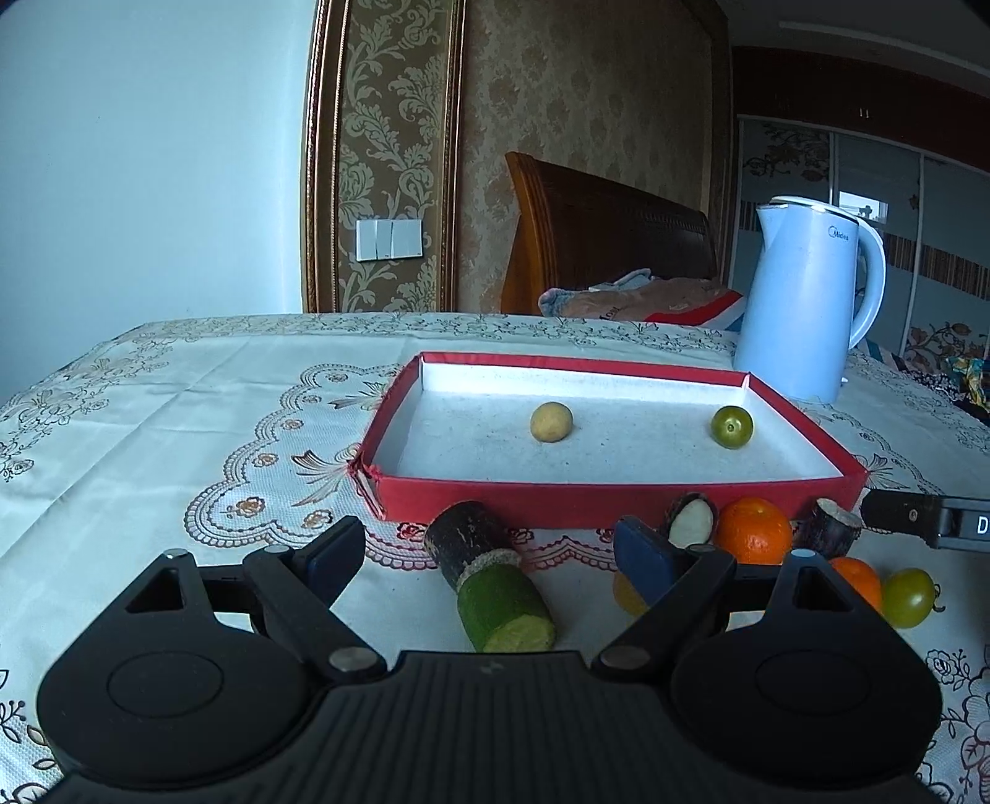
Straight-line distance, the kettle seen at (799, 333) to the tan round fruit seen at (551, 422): 34.3 centimeters.
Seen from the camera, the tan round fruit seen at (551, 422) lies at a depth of 31.8 centimeters.
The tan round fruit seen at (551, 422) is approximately 3.0 centimeters in width.
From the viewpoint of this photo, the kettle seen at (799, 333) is 43.5 centimeters away.
